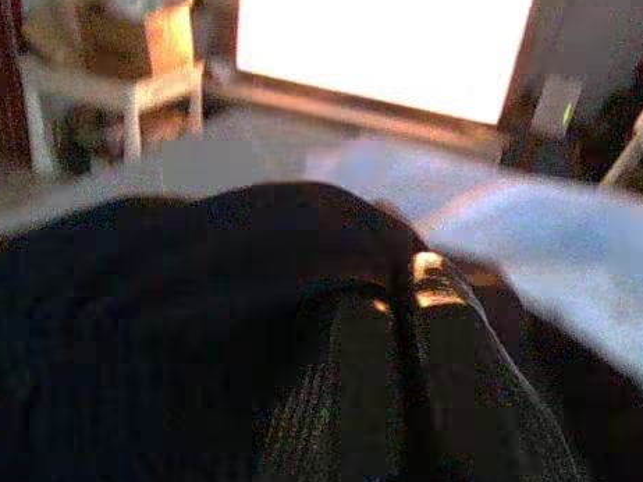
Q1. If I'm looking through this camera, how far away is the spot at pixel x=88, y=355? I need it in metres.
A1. 0.084

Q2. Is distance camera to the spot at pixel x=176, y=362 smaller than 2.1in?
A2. no

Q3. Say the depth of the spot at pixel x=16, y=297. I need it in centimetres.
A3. 9.0

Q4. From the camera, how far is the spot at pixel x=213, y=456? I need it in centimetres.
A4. 8.6

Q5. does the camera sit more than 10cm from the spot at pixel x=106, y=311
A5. no

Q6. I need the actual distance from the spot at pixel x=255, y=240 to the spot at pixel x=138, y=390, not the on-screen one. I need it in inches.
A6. 1.1

